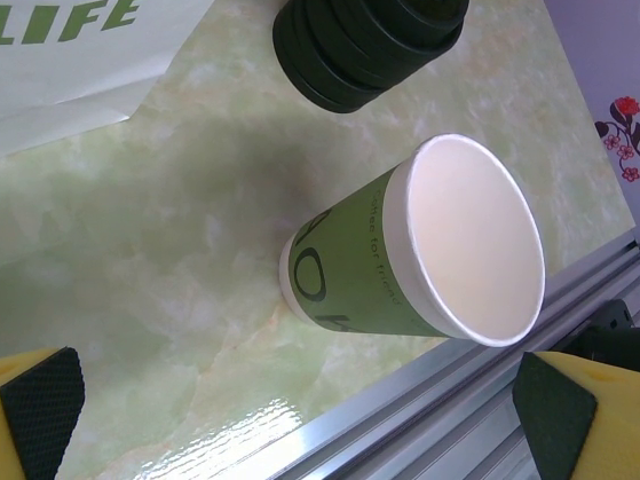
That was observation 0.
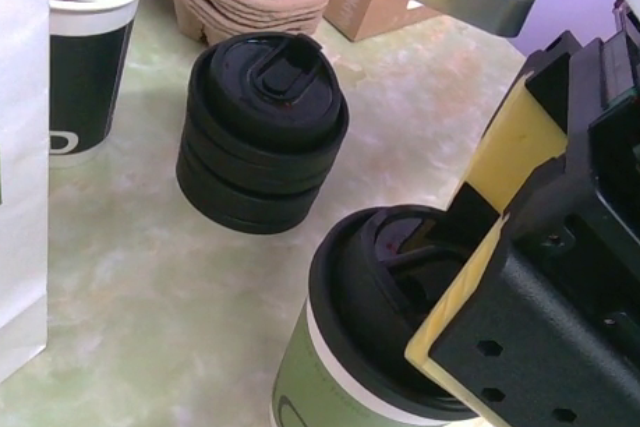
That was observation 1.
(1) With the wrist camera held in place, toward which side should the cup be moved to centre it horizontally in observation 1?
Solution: right
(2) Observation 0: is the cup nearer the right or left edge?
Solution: right
